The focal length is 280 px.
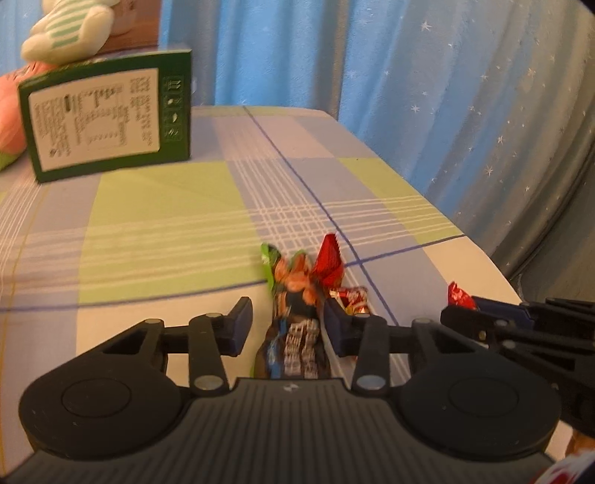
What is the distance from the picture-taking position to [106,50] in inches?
10.09

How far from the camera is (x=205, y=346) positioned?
7.7cm

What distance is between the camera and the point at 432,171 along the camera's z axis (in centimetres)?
74.2

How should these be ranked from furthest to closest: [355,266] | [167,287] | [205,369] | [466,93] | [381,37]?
[466,93] → [381,37] → [355,266] → [167,287] → [205,369]

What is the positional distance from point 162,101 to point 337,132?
299mm

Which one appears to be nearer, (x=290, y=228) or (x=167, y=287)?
(x=167, y=287)

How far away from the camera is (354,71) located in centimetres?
53.0

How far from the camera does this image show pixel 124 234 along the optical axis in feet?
0.66

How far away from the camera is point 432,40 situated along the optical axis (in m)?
0.45

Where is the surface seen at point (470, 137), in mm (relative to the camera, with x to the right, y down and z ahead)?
(527, -285, 649)

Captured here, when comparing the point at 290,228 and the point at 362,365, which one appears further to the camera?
the point at 290,228

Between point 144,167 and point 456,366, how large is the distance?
31.9 centimetres

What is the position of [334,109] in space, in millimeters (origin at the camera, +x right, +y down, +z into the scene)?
(92, -260, 529)

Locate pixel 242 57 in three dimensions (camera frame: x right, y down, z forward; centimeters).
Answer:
(-10.7, -39.9, 52.3)

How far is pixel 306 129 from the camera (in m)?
0.43

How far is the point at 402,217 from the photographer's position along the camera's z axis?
0.28 meters

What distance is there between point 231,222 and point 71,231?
0.15m

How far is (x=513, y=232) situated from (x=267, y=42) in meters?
1.10

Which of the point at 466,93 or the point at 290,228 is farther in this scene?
the point at 466,93

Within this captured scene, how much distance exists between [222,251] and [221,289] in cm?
3.5

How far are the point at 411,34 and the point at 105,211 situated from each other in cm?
67.3

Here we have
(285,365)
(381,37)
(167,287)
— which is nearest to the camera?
(285,365)

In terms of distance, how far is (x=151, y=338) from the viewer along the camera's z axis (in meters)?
0.08
